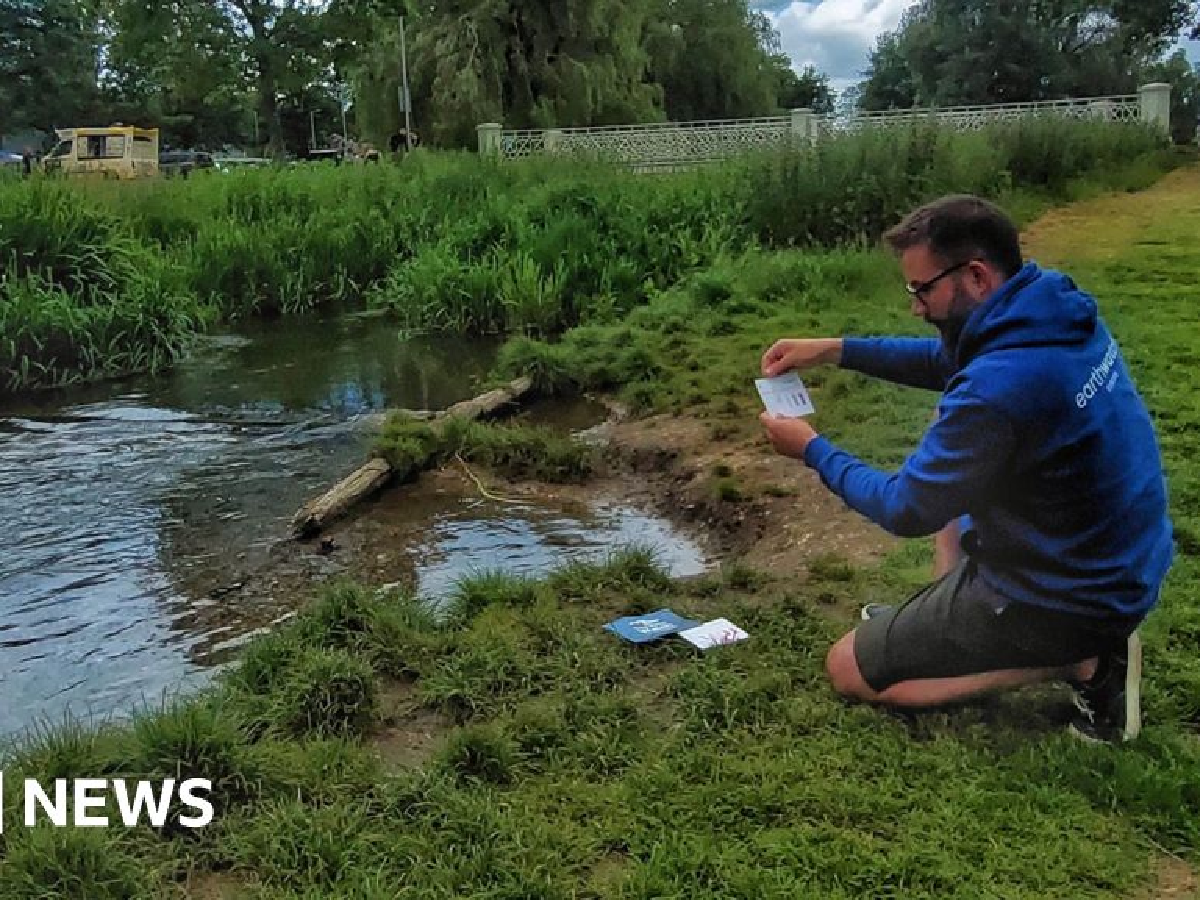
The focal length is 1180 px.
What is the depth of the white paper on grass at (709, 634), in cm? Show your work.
Endpoints: (678, 634), (749, 636)
Physical span ≈ 22.6 cm
Span in pixels = √((749 − 678)² + (636 − 634)²) = 71 px
Distance = focal length × physical span / span in pixels = 1180 × 22.6 / 71 = 375.6 cm
